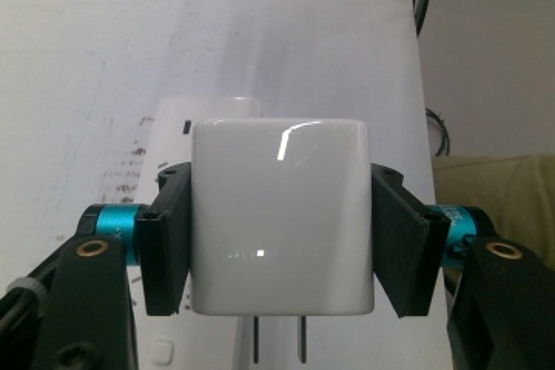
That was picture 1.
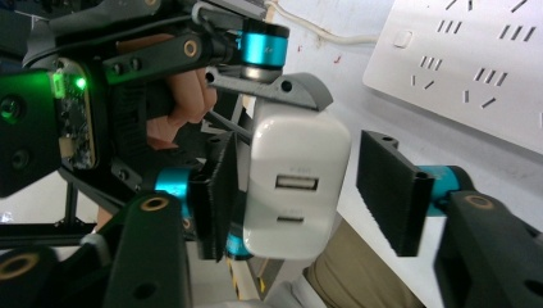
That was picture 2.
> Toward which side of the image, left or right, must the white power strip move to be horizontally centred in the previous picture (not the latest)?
right
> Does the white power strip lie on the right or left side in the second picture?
right
